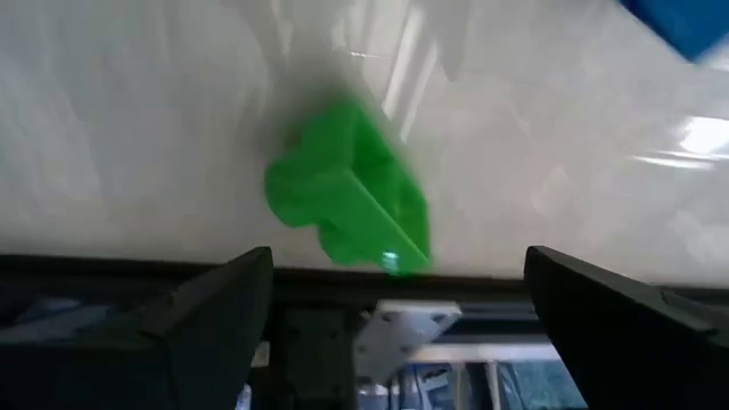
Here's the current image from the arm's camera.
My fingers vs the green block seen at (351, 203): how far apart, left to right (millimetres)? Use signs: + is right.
-14
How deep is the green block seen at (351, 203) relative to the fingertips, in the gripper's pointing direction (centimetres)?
0.7
